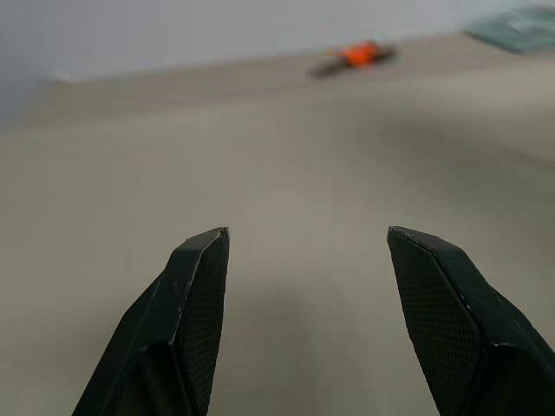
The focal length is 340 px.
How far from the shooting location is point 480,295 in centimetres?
6.5

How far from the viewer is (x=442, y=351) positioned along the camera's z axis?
0.071 m

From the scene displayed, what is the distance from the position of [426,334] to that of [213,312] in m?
0.050

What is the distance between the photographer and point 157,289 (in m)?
0.067

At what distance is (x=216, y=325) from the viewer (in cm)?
8.4

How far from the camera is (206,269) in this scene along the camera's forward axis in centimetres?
7.8

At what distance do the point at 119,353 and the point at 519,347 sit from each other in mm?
69

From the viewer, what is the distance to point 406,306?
92mm

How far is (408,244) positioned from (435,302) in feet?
0.064

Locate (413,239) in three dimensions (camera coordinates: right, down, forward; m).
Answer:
(0.034, 0.008, 0.087)

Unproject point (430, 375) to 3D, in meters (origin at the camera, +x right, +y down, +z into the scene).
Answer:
(0.034, 0.038, 0.077)

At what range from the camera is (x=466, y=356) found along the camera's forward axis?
6.3cm

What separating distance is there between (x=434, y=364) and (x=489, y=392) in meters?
0.015

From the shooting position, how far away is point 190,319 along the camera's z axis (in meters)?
0.066

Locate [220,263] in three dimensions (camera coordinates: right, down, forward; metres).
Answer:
(-0.016, 0.015, 0.091)

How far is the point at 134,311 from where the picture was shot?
6.5cm
